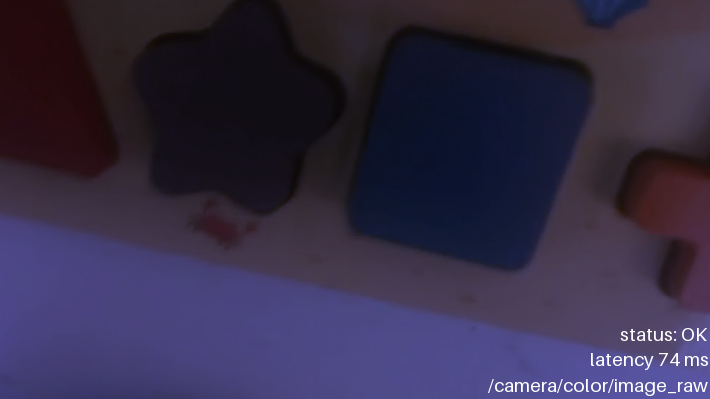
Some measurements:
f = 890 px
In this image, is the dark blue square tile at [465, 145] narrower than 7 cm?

Yes.

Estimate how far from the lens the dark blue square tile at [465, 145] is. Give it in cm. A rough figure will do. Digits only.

15

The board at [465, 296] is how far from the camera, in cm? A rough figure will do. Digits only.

17

